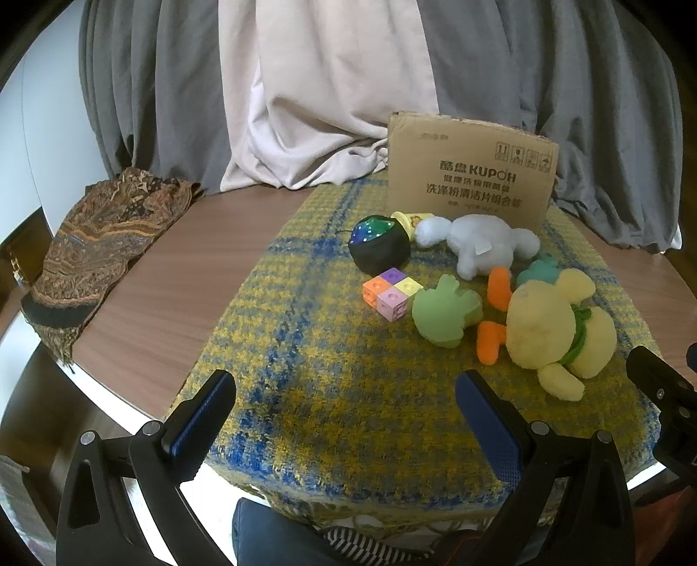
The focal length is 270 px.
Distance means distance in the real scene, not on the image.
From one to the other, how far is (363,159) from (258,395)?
517 millimetres

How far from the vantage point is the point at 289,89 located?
14.56 inches

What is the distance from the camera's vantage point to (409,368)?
0.192 m

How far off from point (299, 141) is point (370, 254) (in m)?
0.378

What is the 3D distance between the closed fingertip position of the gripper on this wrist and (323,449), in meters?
0.068

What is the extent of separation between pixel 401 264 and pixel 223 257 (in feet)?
0.781

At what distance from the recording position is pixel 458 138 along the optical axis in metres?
0.262

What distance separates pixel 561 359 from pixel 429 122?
28.4 cm

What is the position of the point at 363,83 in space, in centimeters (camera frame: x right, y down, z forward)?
(3.4, -42.6, 41.7)

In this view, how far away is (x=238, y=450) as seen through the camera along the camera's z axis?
149 millimetres

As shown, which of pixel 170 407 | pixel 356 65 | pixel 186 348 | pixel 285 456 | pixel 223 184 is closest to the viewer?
pixel 285 456

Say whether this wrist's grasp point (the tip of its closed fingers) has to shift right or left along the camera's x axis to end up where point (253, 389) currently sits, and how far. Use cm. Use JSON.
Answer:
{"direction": "left", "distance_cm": 6.9}

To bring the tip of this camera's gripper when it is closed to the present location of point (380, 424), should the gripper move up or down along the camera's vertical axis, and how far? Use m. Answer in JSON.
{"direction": "down", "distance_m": 0.050}

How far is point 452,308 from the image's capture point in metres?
0.192

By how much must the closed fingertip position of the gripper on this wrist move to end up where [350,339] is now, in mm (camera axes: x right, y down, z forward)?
(4, 1, 87)

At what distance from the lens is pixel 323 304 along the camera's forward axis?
0.822 feet

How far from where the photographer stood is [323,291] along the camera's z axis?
264 mm

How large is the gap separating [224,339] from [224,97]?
22.76 inches

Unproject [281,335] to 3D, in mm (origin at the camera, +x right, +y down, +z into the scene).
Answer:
(-55, 34, 225)

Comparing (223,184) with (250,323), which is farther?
(223,184)

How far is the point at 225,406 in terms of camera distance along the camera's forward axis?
92mm

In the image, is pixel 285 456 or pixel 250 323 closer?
pixel 285 456

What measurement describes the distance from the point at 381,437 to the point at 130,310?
33.8 cm

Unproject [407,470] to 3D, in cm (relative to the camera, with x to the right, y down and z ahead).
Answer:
(3.7, 10.7, 13.5)

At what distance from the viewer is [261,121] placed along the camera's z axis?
0.421 metres

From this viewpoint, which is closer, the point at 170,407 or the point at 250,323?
the point at 170,407

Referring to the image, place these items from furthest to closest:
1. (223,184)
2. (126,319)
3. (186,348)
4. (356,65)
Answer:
1. (223,184)
2. (356,65)
3. (126,319)
4. (186,348)
